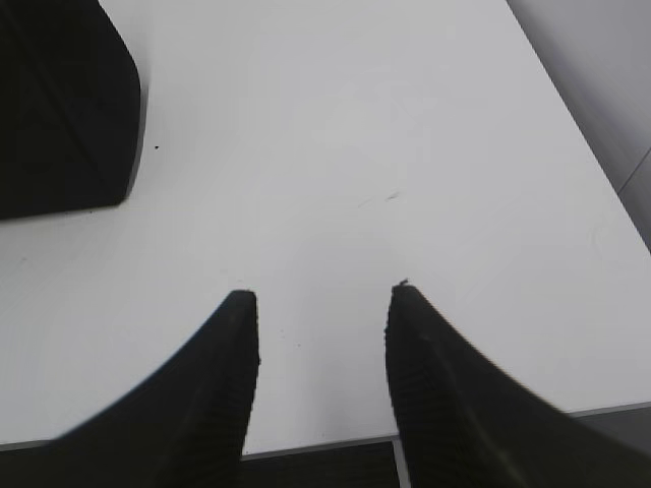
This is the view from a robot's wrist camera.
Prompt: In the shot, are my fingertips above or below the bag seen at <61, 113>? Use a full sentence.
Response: In the shot, the fingertips are below the bag seen at <61, 113>.

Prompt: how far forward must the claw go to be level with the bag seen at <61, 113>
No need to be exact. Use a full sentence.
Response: Depth-wise, along the approach, the bag seen at <61, 113> lies in front of the fingers by 0.19 meters.

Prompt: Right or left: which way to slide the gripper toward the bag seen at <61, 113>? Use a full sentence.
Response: The side of the gripper that the bag seen at <61, 113> is on is the left.

